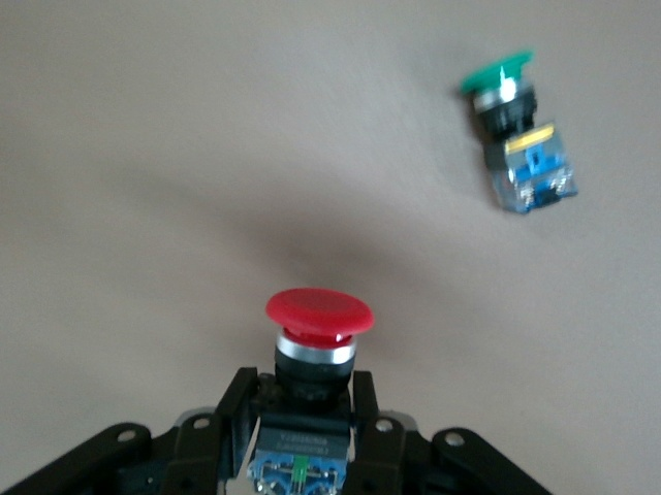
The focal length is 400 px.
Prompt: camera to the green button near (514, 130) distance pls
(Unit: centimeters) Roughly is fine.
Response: approximately 21 cm

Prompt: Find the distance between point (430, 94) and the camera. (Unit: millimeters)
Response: approximately 233 mm

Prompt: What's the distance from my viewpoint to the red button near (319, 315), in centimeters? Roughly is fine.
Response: approximately 14 cm

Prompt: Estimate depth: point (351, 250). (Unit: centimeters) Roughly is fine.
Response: approximately 25 cm

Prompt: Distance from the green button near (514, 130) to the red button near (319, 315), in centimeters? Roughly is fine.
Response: approximately 15 cm

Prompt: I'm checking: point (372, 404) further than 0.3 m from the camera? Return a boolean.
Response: false

